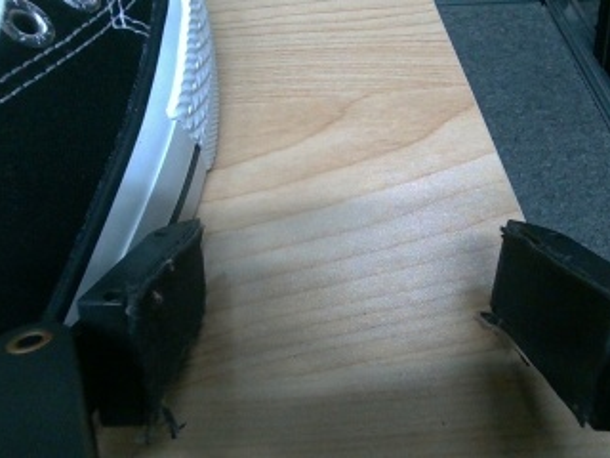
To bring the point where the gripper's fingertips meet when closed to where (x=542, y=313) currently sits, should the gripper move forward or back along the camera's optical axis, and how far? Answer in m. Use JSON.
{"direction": "back", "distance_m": 0.038}

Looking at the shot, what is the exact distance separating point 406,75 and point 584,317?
0.330 feet

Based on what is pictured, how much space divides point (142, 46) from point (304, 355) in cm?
8.3

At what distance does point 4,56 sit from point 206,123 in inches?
1.83

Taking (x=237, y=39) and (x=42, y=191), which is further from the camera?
(x=237, y=39)

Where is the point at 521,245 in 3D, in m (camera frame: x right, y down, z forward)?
(0.042, 0.003, 0.079)

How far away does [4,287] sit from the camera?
7.0cm

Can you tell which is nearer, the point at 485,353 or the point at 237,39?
the point at 485,353

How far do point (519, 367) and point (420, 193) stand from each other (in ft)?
0.166

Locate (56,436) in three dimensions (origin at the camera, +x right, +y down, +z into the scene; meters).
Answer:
(-0.026, 0.021, 0.043)

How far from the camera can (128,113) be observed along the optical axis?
0.091m

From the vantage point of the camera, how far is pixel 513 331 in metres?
0.083

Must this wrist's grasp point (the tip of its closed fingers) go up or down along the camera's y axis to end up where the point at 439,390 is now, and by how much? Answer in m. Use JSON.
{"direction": "down", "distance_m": 0.030}

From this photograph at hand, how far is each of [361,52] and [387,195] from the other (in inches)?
2.37

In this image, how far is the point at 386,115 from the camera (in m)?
0.132

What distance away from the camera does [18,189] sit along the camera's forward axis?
2.91 inches

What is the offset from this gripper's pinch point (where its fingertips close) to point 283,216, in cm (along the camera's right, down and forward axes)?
(-1.6, -1.0, 0.3)

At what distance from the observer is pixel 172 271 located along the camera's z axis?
0.072 metres

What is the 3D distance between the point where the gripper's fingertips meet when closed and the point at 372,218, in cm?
1.3

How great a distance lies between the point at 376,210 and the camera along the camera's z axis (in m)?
0.115

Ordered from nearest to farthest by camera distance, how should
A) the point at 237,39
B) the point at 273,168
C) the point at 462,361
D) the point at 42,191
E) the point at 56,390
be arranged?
1. the point at 56,390
2. the point at 42,191
3. the point at 462,361
4. the point at 273,168
5. the point at 237,39

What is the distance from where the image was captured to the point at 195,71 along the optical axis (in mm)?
109

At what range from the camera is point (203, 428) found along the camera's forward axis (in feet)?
0.298

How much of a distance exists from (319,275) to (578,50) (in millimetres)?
1153

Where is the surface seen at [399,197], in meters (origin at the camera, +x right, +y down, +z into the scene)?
(0.027, -0.009, 0.117)

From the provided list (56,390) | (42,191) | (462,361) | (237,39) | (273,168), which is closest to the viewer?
(56,390)
